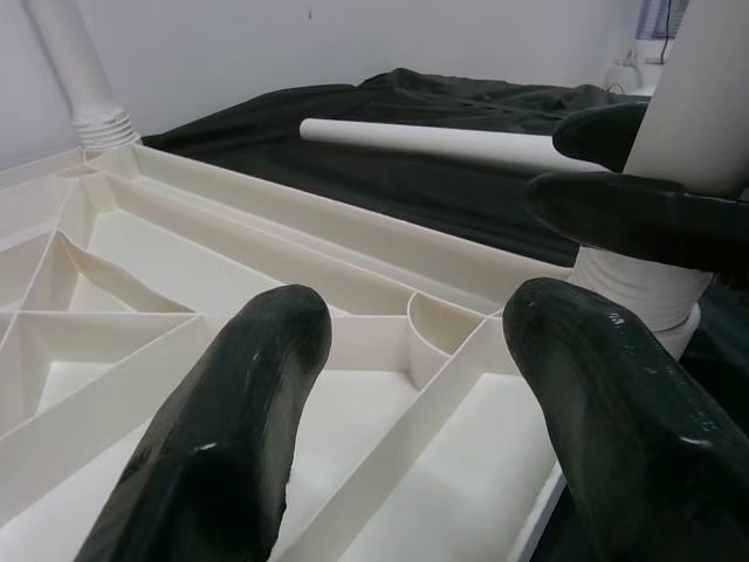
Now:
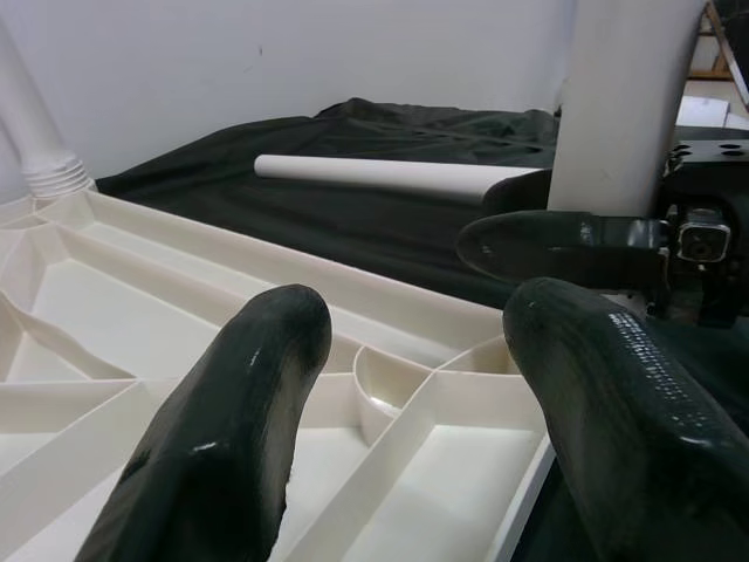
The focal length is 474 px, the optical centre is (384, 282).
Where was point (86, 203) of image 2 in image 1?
[132, 156]
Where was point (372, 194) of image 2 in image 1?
[418, 160]
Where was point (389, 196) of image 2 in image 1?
[435, 162]
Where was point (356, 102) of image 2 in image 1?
[401, 72]
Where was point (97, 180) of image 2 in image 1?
[143, 137]
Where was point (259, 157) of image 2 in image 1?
[304, 121]
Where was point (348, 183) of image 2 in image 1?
[393, 148]
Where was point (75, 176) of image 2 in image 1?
[123, 129]
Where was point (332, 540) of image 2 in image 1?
[384, 475]
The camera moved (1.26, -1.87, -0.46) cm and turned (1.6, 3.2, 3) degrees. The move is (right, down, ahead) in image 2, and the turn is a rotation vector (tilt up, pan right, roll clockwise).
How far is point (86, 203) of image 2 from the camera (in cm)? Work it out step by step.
Match in image 1: (132, 156)
Lens distortion: small
Corrected for the turn = (132, 156) rotated by (-1.6, -3.2, -3) degrees = (93, 181)
Disparity in y = 181 - 203 = -22 px
Pixels from centre = 181 - 282 = -101 px
Depth = (focal length · move down - pixels from centre · move ahead) / disparity = (474 · (-1.87) - (-101) · (-0.46)) / (-22) = (-886.38 - 46.46) / (-22) = -932.84 / (-22) = 42.4 cm
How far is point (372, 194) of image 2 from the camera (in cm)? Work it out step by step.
Match in image 1: (418, 160)
Lens distortion: small
Corrected for the turn = (418, 160) rotated by (-1.6, -3.2, -3) degrees = (385, 173)
Disparity in y = 173 - 194 = -21 px
Pixels from centre = 173 - 282 = -109 px
Depth = (focal length · move down - pixels from centre · move ahead) / disparity = (474 · (-1.87) - (-109) · (-0.46)) / (-21) = (-886.38 - 50.14) / (-21) = -936.52 / (-21) = 44.6 cm
